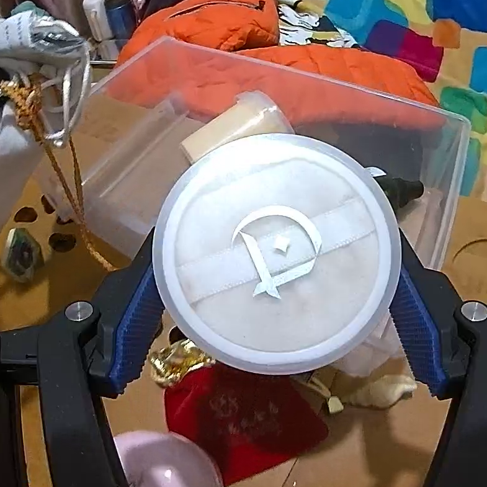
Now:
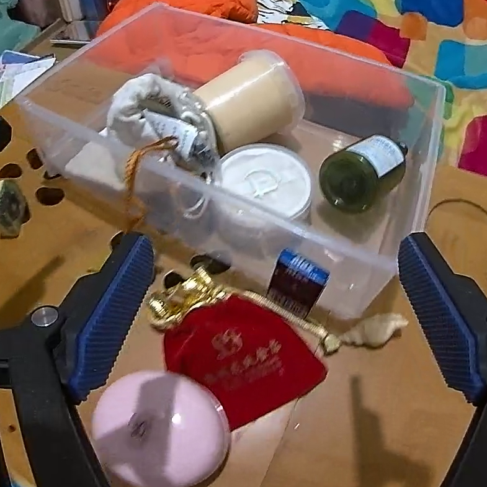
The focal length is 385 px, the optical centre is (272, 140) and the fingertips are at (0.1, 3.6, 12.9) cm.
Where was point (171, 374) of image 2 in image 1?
[168, 433]
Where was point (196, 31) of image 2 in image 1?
[212, 60]
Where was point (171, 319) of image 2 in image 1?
[171, 378]
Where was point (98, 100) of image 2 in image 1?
[114, 138]
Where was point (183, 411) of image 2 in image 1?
[173, 471]
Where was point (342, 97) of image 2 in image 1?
[367, 123]
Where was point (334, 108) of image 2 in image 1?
[359, 135]
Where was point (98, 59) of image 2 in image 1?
[115, 92]
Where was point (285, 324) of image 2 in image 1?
[287, 385]
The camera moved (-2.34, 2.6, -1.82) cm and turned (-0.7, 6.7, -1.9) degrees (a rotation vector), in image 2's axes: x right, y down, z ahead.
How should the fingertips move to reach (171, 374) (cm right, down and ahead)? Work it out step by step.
In image 1: (168, 433)
Lens distortion: too large to triangulate
Depth by eye ≈ 14.5 cm
Right of the camera ≈ -4.5 cm
Down from the camera ≈ 10.5 cm
Offset = (right, down, depth) − fingertips = (-4.5, 10.5, 14.5) − (0.1, 3.6, 12.9) = (-4.6, 6.9, 1.6) cm
Between the fingers? no
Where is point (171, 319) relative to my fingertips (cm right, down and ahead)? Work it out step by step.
In image 1: (171, 378)
Lens distortion: too large to triangulate
Depth by eye ≈ 18.2 cm
Right of the camera ≈ -5.3 cm
Down from the camera ≈ 9.5 cm
Offset = (right, down, depth) − fingertips = (-5.3, 9.5, 18.2) − (0.1, 3.6, 12.9) = (-5.4, 5.9, 5.3) cm
Between the fingers? no
